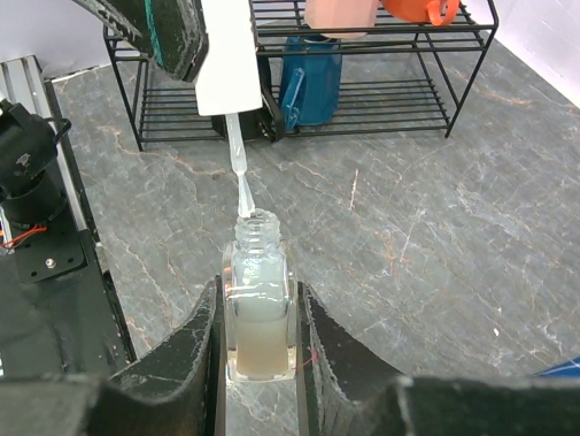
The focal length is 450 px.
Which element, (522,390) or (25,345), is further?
(25,345)

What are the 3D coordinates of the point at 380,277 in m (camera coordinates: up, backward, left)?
(-0.068, -0.509, -0.102)

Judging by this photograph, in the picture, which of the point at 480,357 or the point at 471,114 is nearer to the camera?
the point at 480,357

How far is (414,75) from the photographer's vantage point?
71.4 cm

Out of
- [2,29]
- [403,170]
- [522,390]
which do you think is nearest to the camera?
[522,390]

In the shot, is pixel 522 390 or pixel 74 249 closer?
pixel 522 390

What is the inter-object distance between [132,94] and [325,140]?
0.291 meters

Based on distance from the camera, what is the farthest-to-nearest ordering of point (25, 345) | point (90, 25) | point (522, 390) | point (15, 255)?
point (90, 25) > point (15, 255) > point (25, 345) > point (522, 390)

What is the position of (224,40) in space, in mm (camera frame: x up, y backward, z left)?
(41, -104, 15)

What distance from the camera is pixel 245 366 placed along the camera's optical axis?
0.416 feet

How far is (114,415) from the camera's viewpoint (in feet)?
0.130

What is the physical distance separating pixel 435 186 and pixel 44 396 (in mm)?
595

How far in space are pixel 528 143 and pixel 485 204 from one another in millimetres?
142

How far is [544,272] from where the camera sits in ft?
1.726

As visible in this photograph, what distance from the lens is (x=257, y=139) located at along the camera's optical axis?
61.8 cm

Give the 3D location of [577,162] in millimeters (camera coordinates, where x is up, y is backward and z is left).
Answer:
(75, -628, -392)

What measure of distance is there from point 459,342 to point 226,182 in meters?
0.329

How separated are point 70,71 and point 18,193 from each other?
1.253 feet

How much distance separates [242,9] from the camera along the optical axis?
0.106m

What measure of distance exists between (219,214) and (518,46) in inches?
23.17

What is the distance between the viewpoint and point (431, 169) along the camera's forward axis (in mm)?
606

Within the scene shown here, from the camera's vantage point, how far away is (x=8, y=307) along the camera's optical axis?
18.02 inches

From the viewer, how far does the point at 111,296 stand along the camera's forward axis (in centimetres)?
48.1
